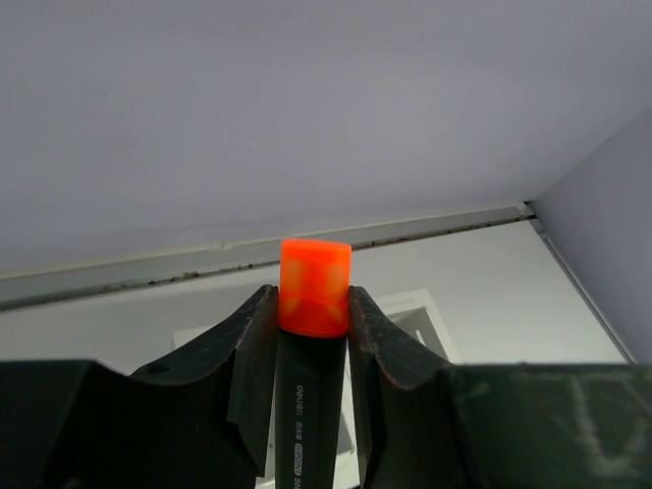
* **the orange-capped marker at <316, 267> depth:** 0.133 m
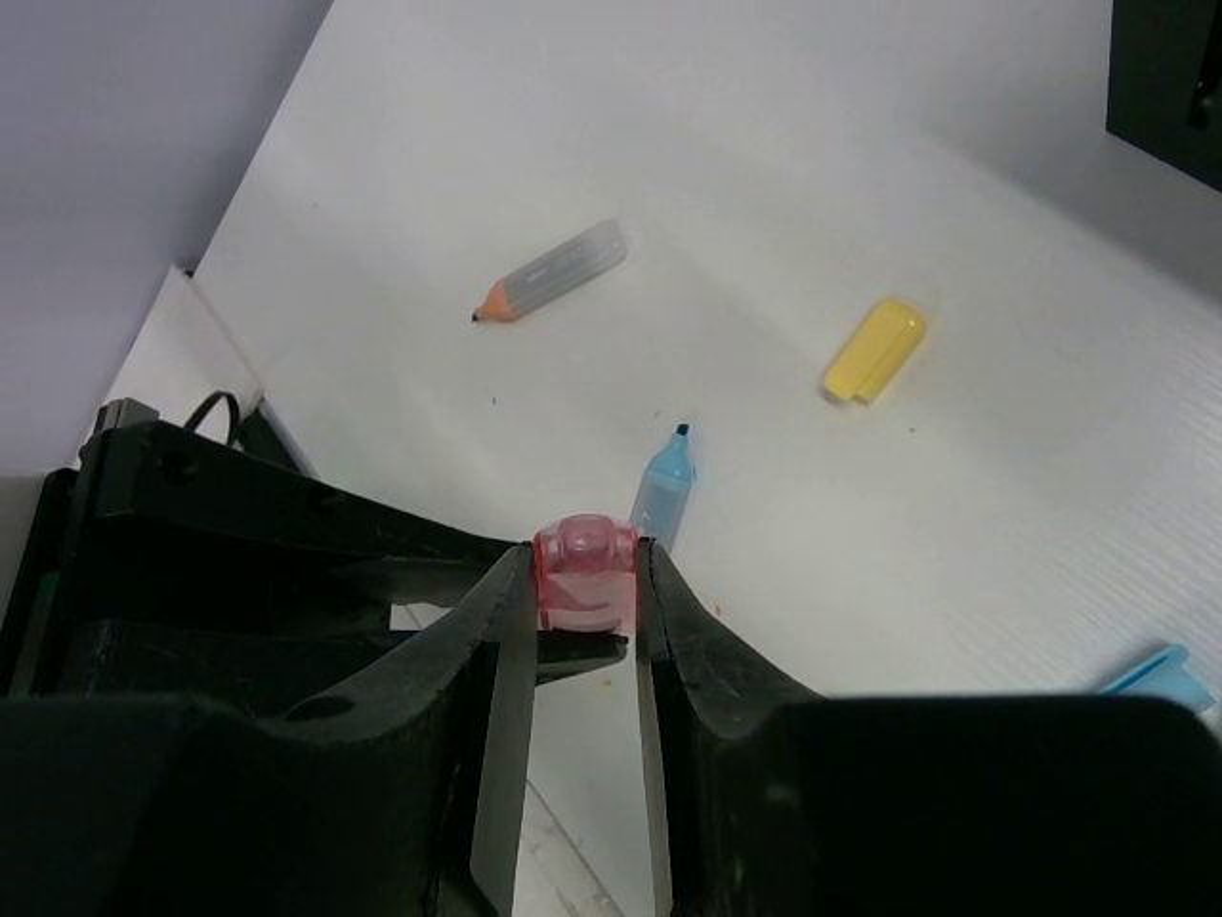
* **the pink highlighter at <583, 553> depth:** 0.148 m
